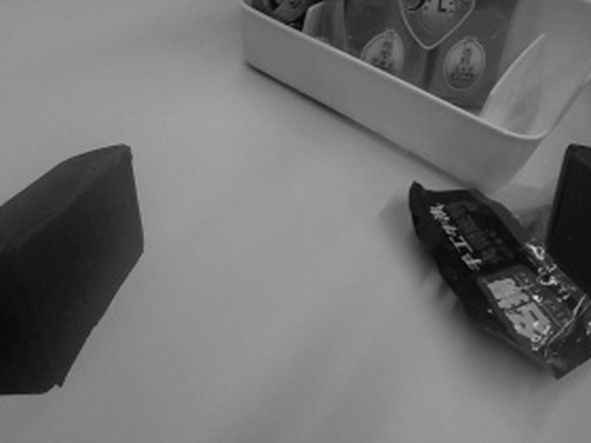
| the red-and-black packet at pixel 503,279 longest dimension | 11.9 cm. |
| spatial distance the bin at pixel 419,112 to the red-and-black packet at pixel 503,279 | 10.6 cm. |
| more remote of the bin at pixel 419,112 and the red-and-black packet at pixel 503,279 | The bin. |
